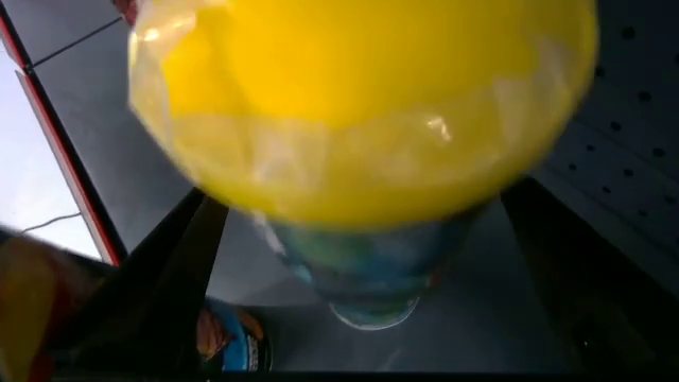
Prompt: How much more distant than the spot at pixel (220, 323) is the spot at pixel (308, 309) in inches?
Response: The depth gap between the spot at pixel (220, 323) and the farther spot at pixel (308, 309) is 2.9 inches.

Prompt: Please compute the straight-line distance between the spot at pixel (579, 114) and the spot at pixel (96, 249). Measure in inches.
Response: The 3D distance between the spot at pixel (579, 114) and the spot at pixel (96, 249) comes to 14.2 inches.

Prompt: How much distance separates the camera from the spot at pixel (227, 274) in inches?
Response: The distance between the lens and the spot at pixel (227, 274) is 9.9 inches.

